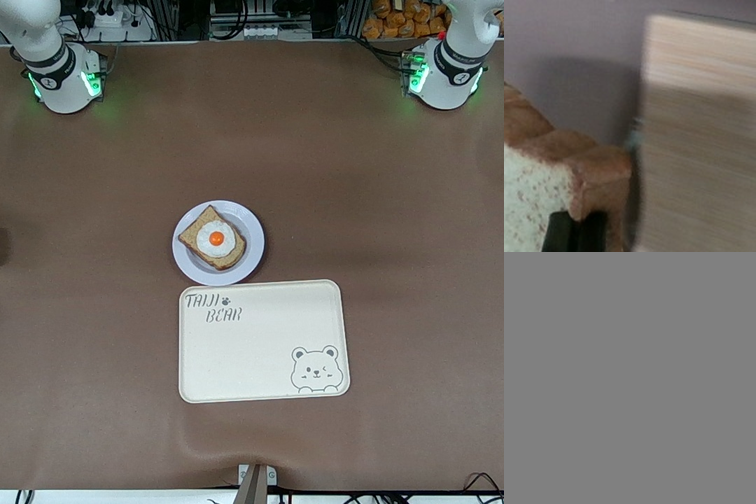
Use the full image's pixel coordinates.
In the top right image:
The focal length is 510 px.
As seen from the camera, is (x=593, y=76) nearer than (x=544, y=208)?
No

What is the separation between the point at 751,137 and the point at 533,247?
122 mm

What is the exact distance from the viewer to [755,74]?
242mm

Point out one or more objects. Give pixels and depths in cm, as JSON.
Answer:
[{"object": "crusted slice", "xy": [518, 177], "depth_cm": 17.7}]

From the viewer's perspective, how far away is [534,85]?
0.323 m

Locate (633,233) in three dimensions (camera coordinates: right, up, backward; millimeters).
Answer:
(2, -64, -318)

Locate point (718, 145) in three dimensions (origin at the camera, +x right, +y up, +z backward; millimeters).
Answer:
(45, -9, -265)

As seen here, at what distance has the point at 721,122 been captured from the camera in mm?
259

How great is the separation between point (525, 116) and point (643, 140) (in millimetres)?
104

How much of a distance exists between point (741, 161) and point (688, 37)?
0.223 feet

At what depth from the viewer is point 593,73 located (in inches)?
11.73

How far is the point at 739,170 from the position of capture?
26.4 cm

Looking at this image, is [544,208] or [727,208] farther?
[727,208]

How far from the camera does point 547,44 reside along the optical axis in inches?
12.07

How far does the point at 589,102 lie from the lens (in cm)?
30.7

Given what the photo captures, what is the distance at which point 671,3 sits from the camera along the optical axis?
0.852ft

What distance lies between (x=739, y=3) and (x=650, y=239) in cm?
14.7

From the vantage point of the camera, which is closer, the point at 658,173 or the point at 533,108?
the point at 533,108
